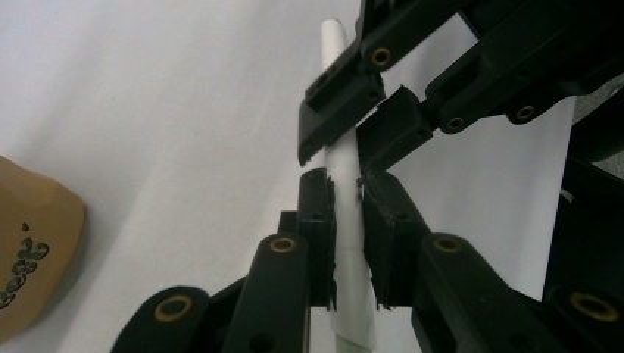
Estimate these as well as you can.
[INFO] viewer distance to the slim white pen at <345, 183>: 9.7cm
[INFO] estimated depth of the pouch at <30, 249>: 12.4cm
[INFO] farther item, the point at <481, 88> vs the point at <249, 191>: the point at <249, 191>
